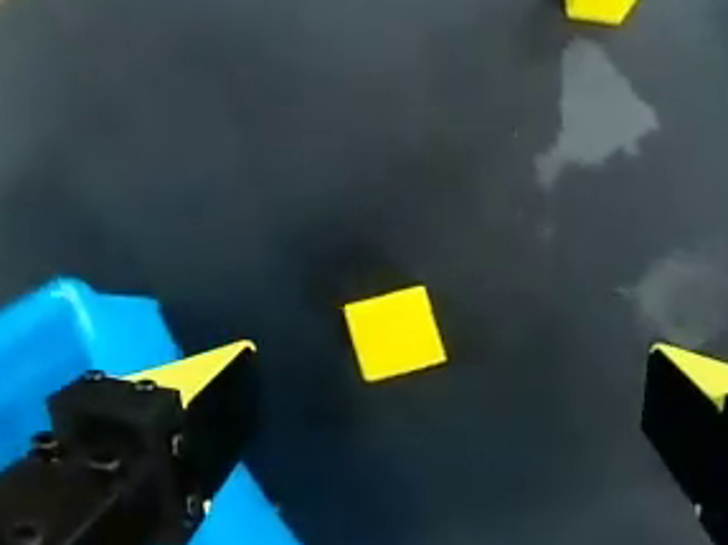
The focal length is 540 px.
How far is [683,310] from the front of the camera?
0.703ft

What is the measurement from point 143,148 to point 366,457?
175 millimetres

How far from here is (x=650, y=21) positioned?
22.4 cm

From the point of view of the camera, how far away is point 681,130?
0.220 m

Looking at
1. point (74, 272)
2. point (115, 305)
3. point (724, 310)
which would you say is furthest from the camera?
point (74, 272)

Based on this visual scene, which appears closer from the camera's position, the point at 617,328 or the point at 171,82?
the point at 617,328

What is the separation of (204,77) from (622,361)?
23.6 cm

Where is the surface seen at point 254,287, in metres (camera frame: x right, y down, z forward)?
(-0.048, 0.008, 0.232)

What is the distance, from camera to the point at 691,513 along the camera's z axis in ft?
0.681

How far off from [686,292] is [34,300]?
26.9cm

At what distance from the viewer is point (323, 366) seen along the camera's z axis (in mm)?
228

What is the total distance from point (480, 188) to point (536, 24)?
0.090 metres

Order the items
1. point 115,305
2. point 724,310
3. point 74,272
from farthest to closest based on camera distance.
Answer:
point 74,272 → point 724,310 → point 115,305

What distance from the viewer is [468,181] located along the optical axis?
227mm

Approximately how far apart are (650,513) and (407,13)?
270 millimetres

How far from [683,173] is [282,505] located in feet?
0.792

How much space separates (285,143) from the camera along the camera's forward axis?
0.235 m

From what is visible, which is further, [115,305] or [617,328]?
[617,328]

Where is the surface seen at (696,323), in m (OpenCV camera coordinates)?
(0.150, 0.030, 0.213)

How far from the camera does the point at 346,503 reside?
0.223 m

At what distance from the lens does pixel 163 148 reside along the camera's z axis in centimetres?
24.0

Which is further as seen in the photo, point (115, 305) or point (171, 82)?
point (171, 82)

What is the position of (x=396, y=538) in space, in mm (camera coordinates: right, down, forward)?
(10, 121, 220)
